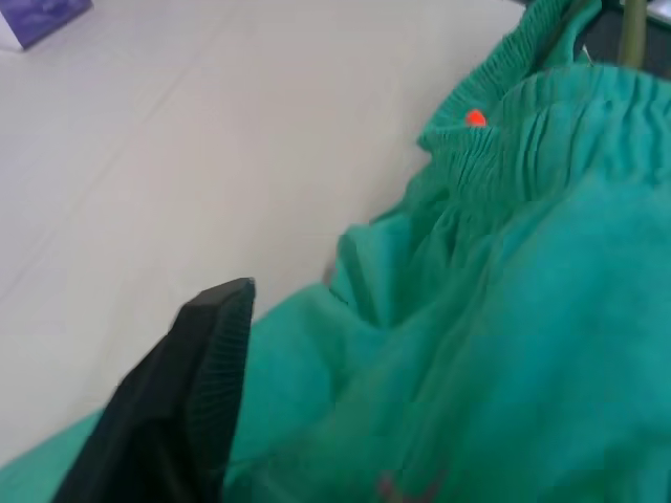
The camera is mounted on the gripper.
Prompt: Tell me which of the surface at (x=116, y=167) and the surface at (x=232, y=406) is more distant from the lens.
Response: surface at (x=116, y=167)

Prompt: Please compute the straight-line distance between the surface at (x=77, y=254) and the surface at (x=232, y=406). [centimeters] Number only.
Response: 21.7

Prompt: What distance separates the surface at (x=48, y=233) from the camera (centimeters)? Number only.
Response: 25.6

Prompt: how far apart the surface at (x=43, y=39) and the surface at (x=116, y=167)
[centimeters] Number only.
Response: 26.3

